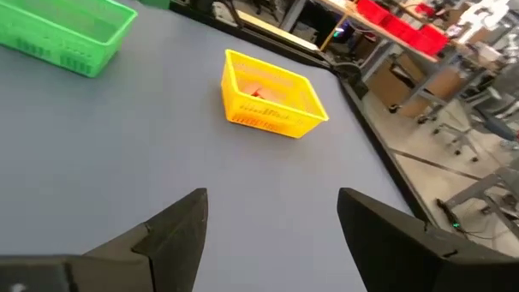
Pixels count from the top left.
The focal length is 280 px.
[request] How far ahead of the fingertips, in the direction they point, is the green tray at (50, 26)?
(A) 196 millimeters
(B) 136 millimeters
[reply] A
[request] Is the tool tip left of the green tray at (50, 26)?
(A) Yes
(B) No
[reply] B
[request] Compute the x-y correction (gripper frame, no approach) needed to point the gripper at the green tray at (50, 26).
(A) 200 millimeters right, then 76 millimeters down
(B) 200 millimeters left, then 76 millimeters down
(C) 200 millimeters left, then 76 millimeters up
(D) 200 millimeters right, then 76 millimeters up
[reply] C
